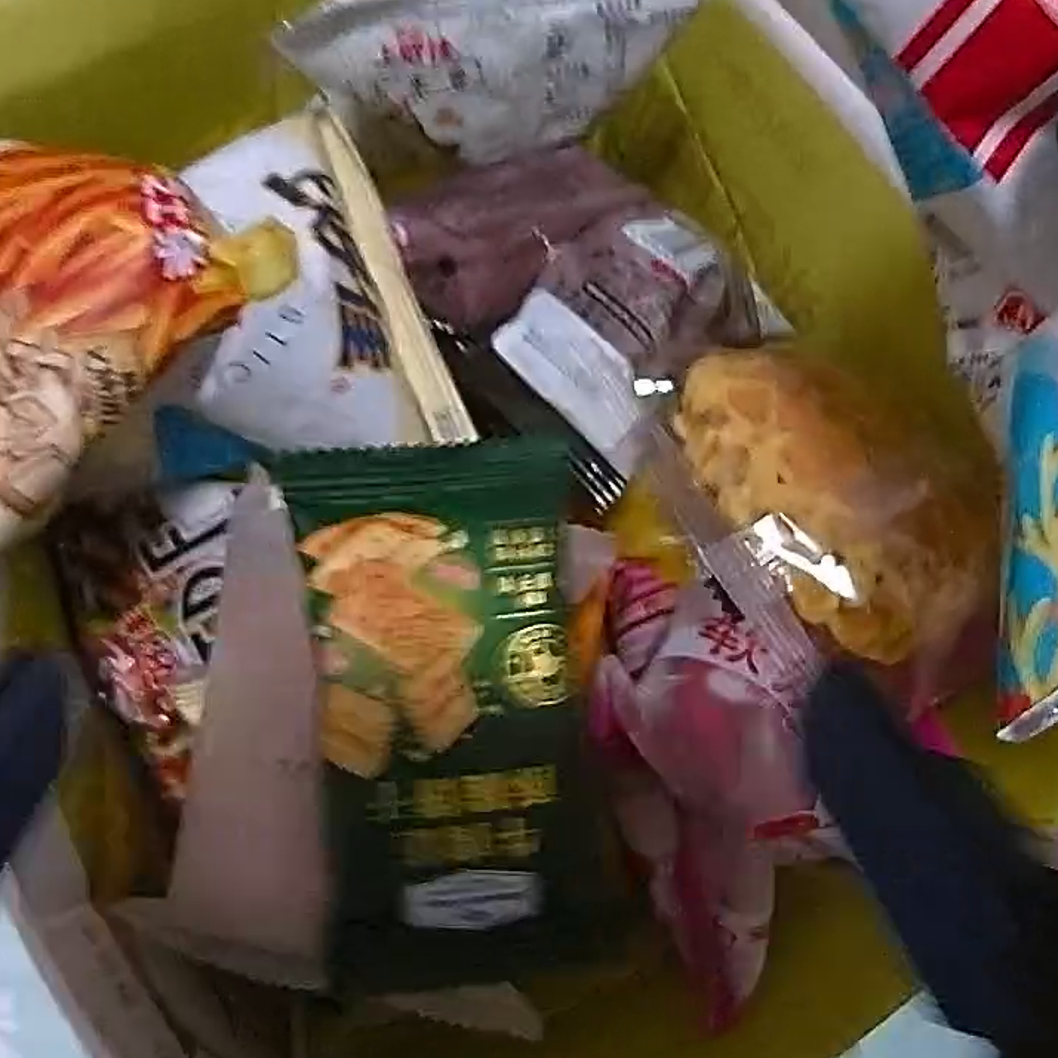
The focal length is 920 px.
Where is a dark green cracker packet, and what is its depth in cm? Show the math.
Location: (457, 799)
Opposite edges: (320, 726), (575, 699)
Size in pixels = sqrt((575 - 320)^2 + (726 - 699)^2) = 256 px
Actual size ≈ 4.6 cm
Depth = focal length * actual size / size in pixels = 920 * 4.6 / 256 = 16.5 cm
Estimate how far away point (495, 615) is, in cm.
15.9
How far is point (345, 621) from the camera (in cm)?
16.1
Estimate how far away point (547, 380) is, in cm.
21.2
